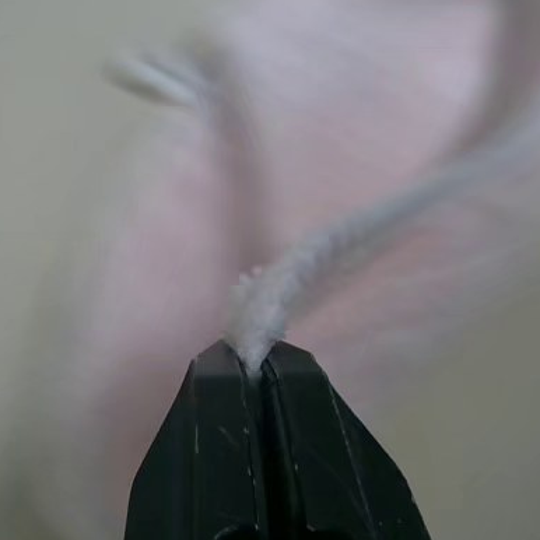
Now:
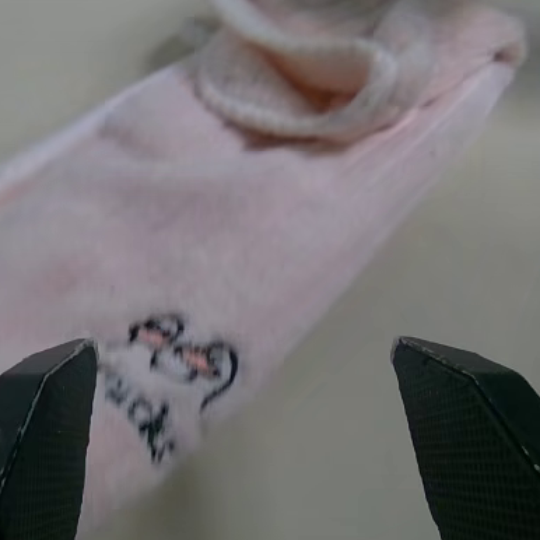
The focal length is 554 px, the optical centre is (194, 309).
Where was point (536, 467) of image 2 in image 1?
on the gripper
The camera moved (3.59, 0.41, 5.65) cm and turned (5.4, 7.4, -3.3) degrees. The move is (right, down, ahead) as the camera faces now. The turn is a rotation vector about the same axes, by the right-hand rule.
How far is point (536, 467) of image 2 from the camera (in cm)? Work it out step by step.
In image 1: it moves with the camera, so can't triangulate
Depth by eye ≈ 6.2 cm
